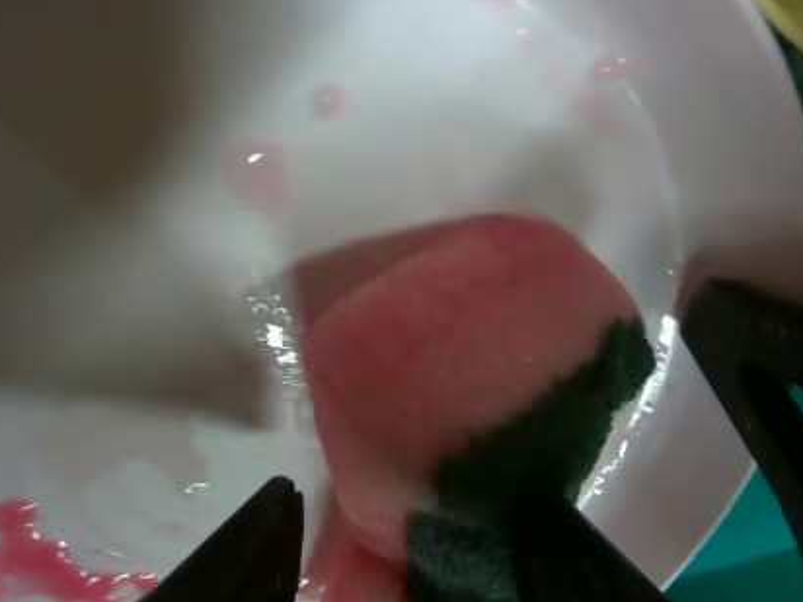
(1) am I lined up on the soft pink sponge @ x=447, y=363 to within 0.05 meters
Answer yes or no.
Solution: Yes
